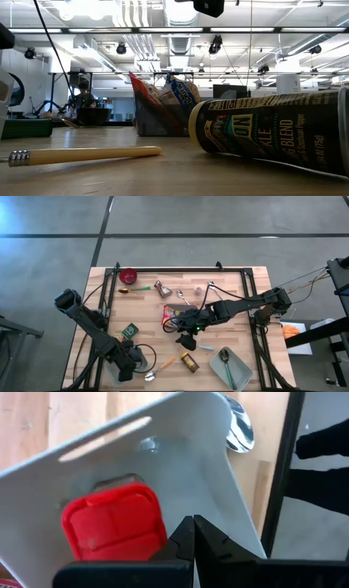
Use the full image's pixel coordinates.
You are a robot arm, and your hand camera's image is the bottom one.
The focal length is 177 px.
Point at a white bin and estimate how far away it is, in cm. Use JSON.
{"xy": [218, 463], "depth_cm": 13.9}
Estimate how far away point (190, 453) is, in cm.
17.7
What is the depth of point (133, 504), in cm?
8.8
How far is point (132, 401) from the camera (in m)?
0.158
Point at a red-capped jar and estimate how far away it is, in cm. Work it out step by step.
Pixel: (114, 523)
Opposite edges: (65, 536), (160, 511)
Size in pixels = √((160 − 65)² + (536 − 511)²) = 98 px
True size ≈ 4.7 cm
Distance from the camera = focal length × true size ÷ size in pixels = 177 × 4.7 ÷ 98 = 8.5 cm
